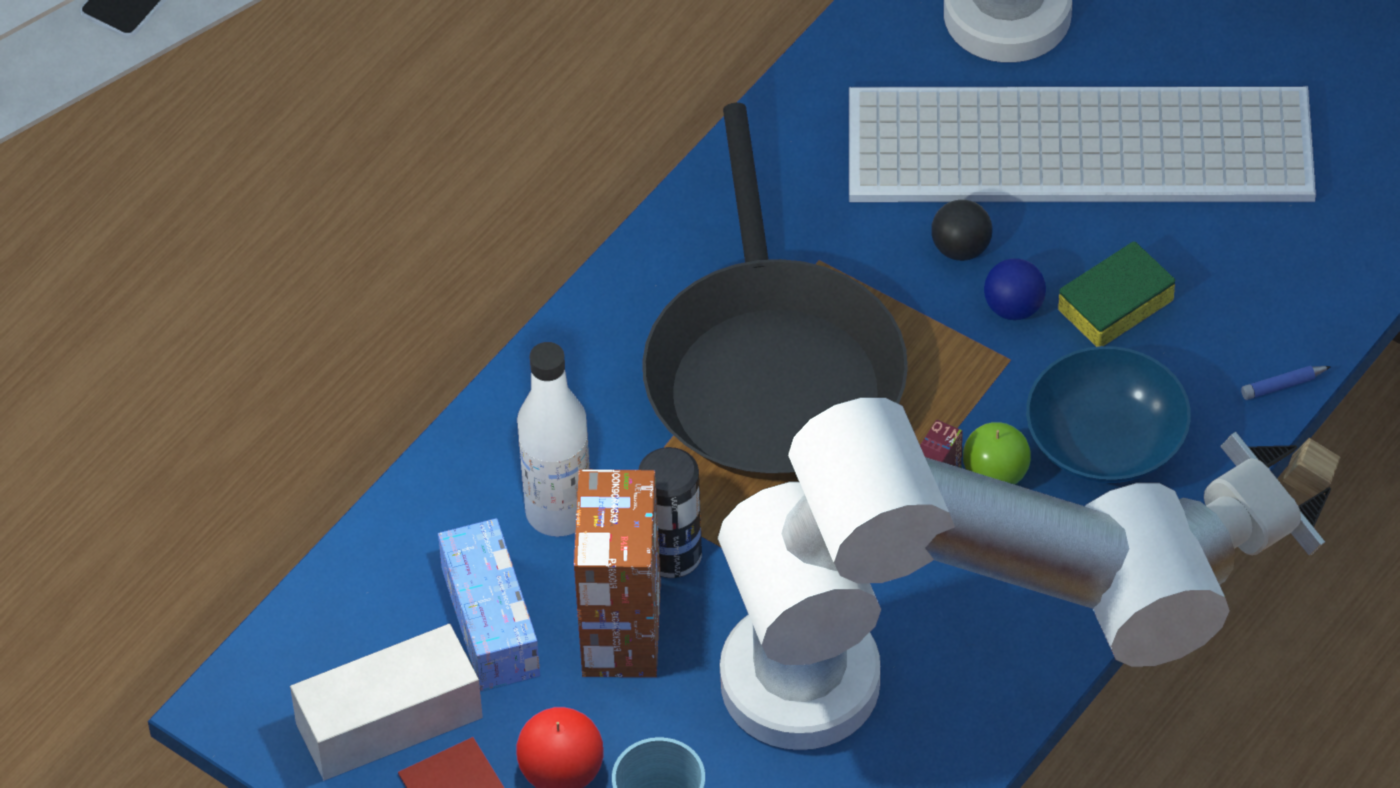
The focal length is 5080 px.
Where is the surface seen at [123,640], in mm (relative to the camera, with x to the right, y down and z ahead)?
(-597, 255, 5265)

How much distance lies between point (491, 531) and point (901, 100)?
63.9 cm

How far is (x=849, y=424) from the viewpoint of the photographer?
13.838 ft

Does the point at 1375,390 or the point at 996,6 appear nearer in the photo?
the point at 996,6

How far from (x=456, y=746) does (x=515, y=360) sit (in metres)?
0.420

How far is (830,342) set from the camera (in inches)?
183.36

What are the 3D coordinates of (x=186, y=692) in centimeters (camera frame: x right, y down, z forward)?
(-45.0, 26.2, 445.4)

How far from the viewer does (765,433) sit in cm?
459.9

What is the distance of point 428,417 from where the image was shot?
17.797ft

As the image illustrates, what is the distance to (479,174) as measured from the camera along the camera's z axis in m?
5.618

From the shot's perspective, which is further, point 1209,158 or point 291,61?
point 291,61

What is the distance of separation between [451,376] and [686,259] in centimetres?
78.2

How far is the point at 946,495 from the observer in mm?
4216

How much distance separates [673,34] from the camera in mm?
5730

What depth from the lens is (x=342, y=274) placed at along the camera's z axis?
218.11 inches

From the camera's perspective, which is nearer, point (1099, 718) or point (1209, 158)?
point (1209, 158)

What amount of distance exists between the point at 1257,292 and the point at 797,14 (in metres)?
1.180
